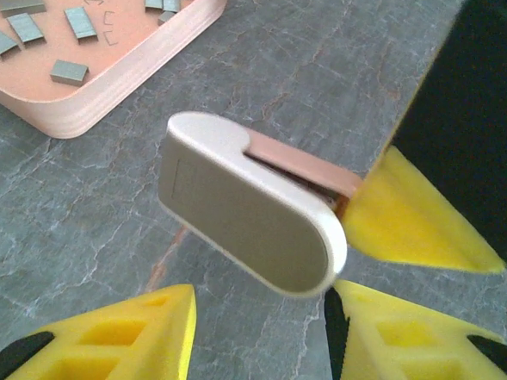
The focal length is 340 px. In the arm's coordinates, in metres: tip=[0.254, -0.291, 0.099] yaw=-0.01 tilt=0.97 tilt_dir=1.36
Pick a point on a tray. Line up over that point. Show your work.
Tray: pixel (114, 104)
Going straight down, the gripper lands at: (214, 324)
Gap right in the picture ≈ -0.067 m
Gap up in the picture ≈ 0.117 m
Picture right, in the arm's axes = (cos(yaw), sin(yaw)) = (cos(-0.01), sin(-0.01)) = (1.000, -0.010)
Picture up, in the arm's axes = (-sin(yaw), cos(yaw)) = (0.010, 1.000)
Move = gap right × picture right + gap up × picture up = -0.067 × (1.000, -0.010) + 0.117 × (0.010, 1.000) = (-0.066, 0.118) m
Target = tip + move = (0.254, -0.291) + (-0.066, 0.118) = (0.188, -0.173) m
Length of the move = √((-0.066)² + 0.118²) = 0.135 m
Lined up before moving (within 0.02 m)? 0.135 ≥ 0.02, so no
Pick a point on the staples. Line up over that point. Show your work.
Staples: pixel (79, 22)
Going straight down, the gripper lands at: (214, 324)
Gap right in the picture ≈ -0.100 m
Gap up in the picture ≈ 0.179 m
Picture right, in the arm's axes = (cos(yaw), sin(yaw)) = (cos(-0.01), sin(-0.01)) = (1.000, -0.010)
Picture up, in the arm's axes = (-sin(yaw), cos(yaw)) = (0.010, 1.000)
Move = gap right × picture right + gap up × picture up = -0.100 × (1.000, -0.010) + 0.179 × (0.010, 1.000) = (-0.098, 0.180) m
Target = tip + move = (0.254, -0.291) + (-0.098, 0.180) = (0.156, -0.111) m
Length of the move = √((-0.098)² + 0.180²) = 0.205 m
Lined up before moving (within 0.02 m)? 0.205 ≥ 0.02, so no
